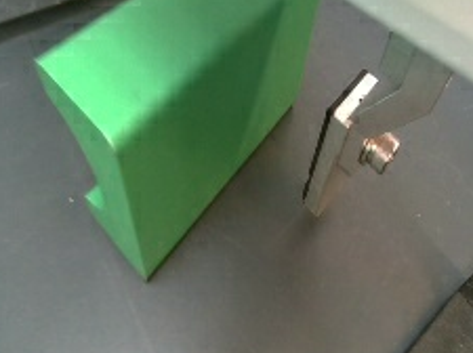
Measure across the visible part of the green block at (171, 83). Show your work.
Real size ≈ 7.5 cm
Edge pixels: (96, 22), (253, 149)
Size in the image = √((253 − 96)² + (149 − 22)²) = 202 px
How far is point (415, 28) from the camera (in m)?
0.06
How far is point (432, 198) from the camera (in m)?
0.15
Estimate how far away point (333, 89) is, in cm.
17.7
